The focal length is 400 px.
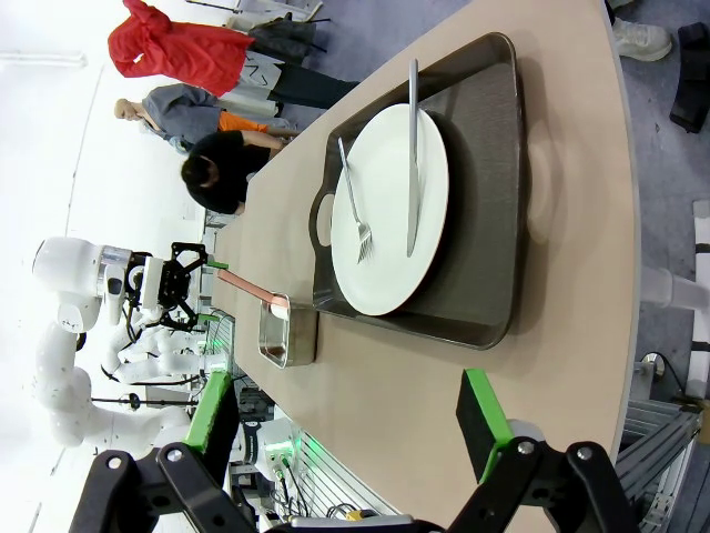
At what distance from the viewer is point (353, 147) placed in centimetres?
55.7

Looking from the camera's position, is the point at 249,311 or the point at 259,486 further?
the point at 259,486

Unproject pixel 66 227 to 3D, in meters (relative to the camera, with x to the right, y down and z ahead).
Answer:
(-3.435, -0.544, 3.866)

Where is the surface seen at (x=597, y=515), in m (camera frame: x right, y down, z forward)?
(0.054, 0.055, 0.067)

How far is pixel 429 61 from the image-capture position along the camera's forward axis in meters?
0.454

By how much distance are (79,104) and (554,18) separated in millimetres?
5378

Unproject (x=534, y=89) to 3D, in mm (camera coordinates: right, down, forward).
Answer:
(159, -164, 310)

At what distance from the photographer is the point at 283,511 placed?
113.4 centimetres

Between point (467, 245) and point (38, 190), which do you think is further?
point (38, 190)

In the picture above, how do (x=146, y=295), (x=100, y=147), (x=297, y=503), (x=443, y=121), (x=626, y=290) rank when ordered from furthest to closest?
(x=100, y=147) → (x=297, y=503) → (x=146, y=295) → (x=443, y=121) → (x=626, y=290)

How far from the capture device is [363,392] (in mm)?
524

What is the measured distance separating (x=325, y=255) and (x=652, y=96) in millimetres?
1121

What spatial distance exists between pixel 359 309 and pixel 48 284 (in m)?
0.505

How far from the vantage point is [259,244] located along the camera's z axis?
1070 mm

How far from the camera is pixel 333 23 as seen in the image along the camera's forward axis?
2895mm

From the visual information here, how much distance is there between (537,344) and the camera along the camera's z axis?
29.5cm

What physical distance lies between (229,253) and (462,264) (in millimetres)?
2259

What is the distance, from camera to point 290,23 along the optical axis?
2878 millimetres

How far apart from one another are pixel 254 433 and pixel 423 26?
197.7 cm

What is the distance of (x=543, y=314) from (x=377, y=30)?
2492 mm

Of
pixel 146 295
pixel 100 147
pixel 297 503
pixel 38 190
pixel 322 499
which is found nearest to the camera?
pixel 146 295

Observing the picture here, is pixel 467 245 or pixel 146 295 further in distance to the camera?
pixel 146 295

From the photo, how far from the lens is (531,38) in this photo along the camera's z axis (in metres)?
0.310
